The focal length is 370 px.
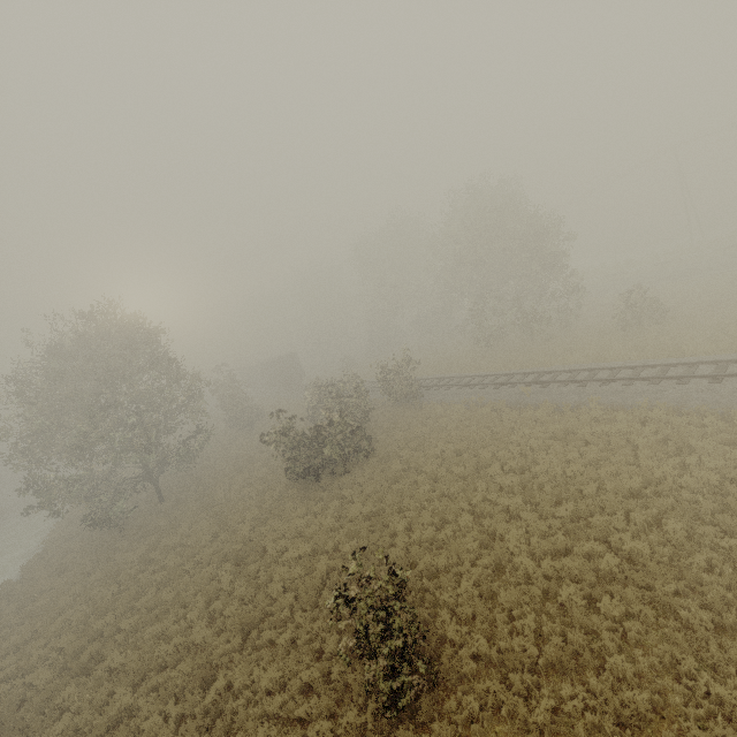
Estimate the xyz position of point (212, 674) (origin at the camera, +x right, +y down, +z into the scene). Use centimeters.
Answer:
(-460, 902, 1087)

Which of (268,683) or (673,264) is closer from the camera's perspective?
(268,683)

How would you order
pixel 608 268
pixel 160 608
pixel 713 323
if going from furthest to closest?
pixel 608 268 → pixel 713 323 → pixel 160 608

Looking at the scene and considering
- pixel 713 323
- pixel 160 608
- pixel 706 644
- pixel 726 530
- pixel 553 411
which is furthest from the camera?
pixel 713 323

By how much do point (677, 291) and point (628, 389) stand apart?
18999mm

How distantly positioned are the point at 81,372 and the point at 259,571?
1616cm

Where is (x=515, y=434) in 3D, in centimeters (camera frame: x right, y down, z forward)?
(722, 326, 1812)

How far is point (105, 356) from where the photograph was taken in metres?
23.3

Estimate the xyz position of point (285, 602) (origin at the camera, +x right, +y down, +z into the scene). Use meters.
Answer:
(-2.87, 8.06, 12.68)

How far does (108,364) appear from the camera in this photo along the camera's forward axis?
24750mm

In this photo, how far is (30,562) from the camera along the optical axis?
25672 mm

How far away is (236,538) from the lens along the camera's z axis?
17.7 metres

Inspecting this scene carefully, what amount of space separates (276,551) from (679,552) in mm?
14221

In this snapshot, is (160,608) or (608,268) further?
(608,268)

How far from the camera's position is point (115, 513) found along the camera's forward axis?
22859 mm

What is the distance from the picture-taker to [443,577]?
10852mm

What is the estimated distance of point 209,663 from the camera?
11359mm
